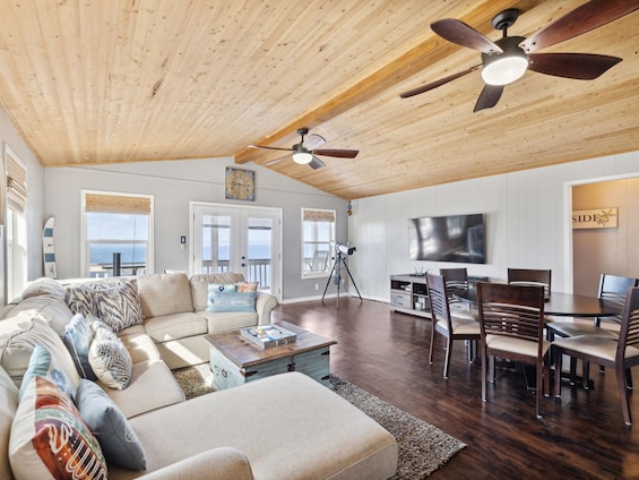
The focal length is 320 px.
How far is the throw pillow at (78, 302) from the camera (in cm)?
284.2
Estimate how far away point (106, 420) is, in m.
1.085
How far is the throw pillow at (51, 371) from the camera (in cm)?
120.1
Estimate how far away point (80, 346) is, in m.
1.829
